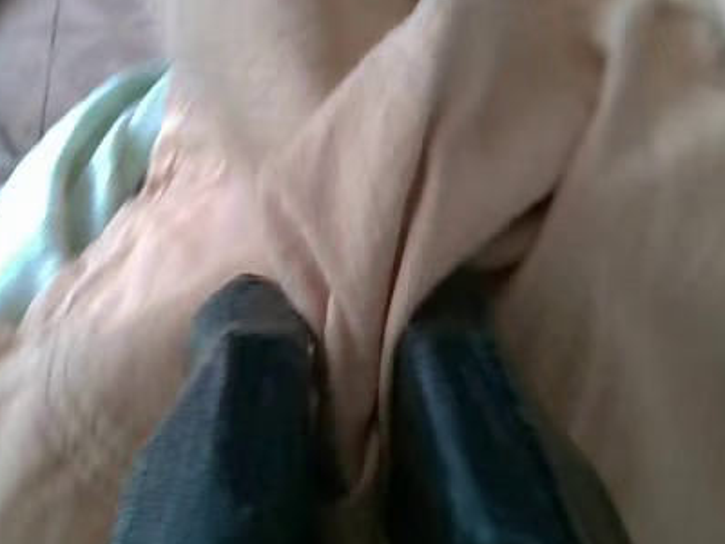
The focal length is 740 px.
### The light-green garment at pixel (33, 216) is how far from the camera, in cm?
Looks like 19.8 cm.

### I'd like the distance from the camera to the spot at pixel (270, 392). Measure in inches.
2.6 in.

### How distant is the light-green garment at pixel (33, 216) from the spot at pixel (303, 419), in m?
It comes to 0.161 m.

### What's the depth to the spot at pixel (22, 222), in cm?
Approximately 19.9 cm.

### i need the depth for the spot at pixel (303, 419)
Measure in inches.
Depth: 2.6 in.

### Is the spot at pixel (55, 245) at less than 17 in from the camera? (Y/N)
Y.

